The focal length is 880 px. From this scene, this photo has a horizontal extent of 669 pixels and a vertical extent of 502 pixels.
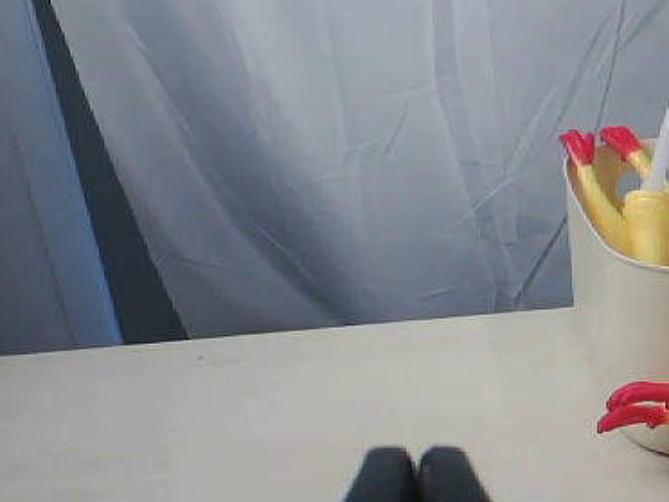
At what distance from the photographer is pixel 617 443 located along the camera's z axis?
588mm

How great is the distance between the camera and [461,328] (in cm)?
75.7

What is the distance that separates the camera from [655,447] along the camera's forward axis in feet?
1.861

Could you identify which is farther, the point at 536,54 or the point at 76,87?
the point at 76,87

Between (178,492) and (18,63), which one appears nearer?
(178,492)

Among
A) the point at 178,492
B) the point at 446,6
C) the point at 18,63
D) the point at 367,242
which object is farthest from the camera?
the point at 18,63

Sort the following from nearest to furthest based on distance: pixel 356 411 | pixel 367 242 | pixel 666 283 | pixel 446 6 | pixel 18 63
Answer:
pixel 666 283, pixel 356 411, pixel 446 6, pixel 367 242, pixel 18 63

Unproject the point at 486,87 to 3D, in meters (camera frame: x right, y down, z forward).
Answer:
(0.145, -0.156, 0.840)

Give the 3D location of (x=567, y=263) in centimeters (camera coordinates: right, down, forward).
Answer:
(24.7, 1.3, 92.1)

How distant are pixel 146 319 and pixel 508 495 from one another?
2.299 ft

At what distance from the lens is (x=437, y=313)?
96.9cm

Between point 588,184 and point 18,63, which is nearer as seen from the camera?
point 588,184

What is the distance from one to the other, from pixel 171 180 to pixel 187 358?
0.304 metres

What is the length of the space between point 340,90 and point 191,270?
0.333m

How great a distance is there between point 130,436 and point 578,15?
528mm

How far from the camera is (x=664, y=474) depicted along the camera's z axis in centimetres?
55.4

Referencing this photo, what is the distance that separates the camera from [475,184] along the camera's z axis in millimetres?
890

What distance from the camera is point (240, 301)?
1095mm

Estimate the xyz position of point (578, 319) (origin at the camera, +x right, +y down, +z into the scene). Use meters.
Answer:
(0.198, 0.056, 0.706)

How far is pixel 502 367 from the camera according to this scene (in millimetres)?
693

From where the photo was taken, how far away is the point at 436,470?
0.349 ft

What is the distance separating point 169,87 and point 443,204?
0.996ft

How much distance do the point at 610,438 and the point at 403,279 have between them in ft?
1.289
